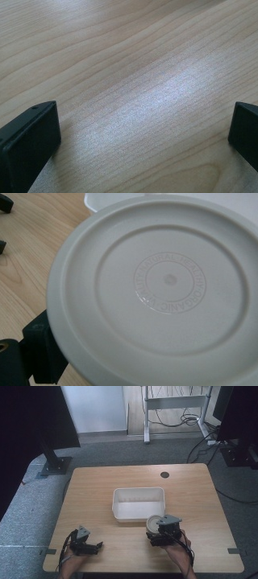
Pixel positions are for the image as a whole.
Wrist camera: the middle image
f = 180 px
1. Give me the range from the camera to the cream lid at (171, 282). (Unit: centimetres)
Depth: 7.7 centimetres.
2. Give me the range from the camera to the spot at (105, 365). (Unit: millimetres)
It's about 58 millimetres away.
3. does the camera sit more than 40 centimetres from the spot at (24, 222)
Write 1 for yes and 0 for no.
0
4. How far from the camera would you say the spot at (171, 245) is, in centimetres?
Approximately 8.4 centimetres.
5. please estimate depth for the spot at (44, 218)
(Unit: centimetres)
Close to 29.0 centimetres.
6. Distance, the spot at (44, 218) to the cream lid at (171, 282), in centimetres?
About 28.5 centimetres.
